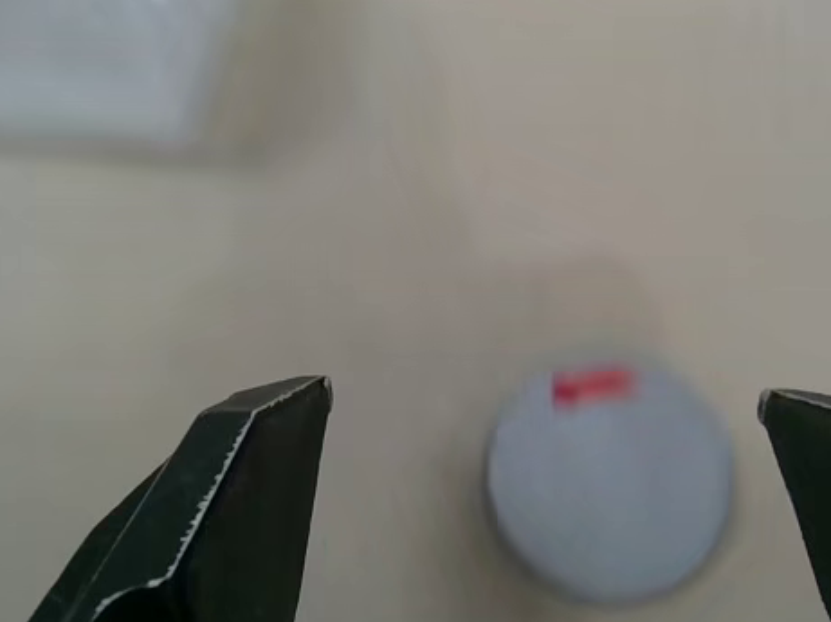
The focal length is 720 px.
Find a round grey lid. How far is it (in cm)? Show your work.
Pixel: (610, 484)
Endpoints: (487, 471), (733, 492)
Size in the image = √((733 − 487)² + (492 − 471)²) = 247 px
True size ≈ 4.6 cm
Depth = focal length × true size / size in the image = 720 × 4.6 / 247 = 13.4 cm
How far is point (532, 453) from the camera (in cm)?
13.1
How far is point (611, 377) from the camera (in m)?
0.140
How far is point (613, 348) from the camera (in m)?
0.143
